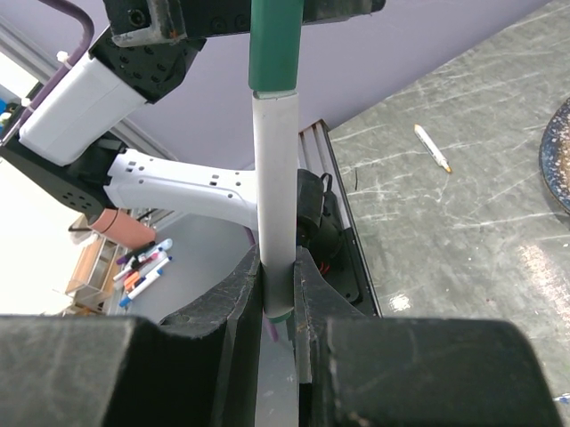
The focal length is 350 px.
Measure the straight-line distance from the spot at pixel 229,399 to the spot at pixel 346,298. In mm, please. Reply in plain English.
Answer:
Best guess: 394 mm.
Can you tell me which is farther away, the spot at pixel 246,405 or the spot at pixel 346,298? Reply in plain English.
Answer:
The spot at pixel 346,298 is deeper.
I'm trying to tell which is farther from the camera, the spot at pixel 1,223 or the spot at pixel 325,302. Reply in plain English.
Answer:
The spot at pixel 1,223 sits farther back.
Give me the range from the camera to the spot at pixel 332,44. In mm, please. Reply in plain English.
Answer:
It's 590 mm away.
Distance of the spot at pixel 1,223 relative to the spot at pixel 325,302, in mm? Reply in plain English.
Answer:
I get 2505 mm.
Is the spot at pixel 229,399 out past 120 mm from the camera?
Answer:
Nope
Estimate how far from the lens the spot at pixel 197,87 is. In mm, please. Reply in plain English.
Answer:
It's about 624 mm away.
